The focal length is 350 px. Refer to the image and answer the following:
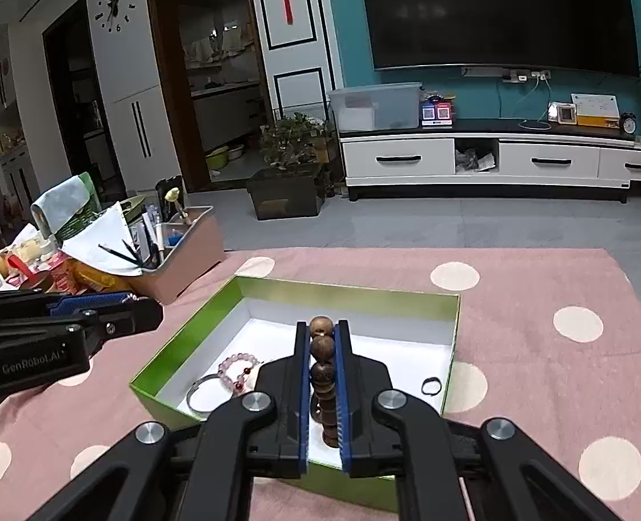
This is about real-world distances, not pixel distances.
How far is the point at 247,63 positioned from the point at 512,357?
4.273 m

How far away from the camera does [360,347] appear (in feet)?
1.306

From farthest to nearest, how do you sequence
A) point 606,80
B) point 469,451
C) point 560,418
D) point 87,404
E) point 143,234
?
point 606,80, point 143,234, point 87,404, point 560,418, point 469,451

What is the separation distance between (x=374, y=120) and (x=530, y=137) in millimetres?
828

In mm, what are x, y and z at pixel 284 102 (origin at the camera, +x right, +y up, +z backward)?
(-236, 1011, -2093)

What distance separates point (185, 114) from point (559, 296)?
2867 millimetres

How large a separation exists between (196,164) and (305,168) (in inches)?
51.67

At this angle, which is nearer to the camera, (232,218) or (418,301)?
(418,301)

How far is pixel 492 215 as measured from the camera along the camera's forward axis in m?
1.588

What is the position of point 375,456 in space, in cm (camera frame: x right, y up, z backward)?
(1.1, -4.1, -6.4)

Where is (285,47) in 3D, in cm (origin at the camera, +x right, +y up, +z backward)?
(-22.4, 132.4, -189.7)

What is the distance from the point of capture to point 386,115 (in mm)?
1668

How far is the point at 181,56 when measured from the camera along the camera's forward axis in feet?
7.823

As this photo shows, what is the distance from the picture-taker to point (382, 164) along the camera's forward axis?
5.956ft

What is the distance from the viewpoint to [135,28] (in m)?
2.073

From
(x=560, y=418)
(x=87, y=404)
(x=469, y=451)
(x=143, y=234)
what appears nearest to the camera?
(x=469, y=451)

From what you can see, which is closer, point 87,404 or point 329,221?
point 87,404

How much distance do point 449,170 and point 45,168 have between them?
380.8 cm

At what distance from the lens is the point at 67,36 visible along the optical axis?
2.647 meters

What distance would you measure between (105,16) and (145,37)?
2.008ft

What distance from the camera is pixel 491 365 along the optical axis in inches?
13.23

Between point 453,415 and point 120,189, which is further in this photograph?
point 120,189

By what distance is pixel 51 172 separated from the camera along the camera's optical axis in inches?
113.86
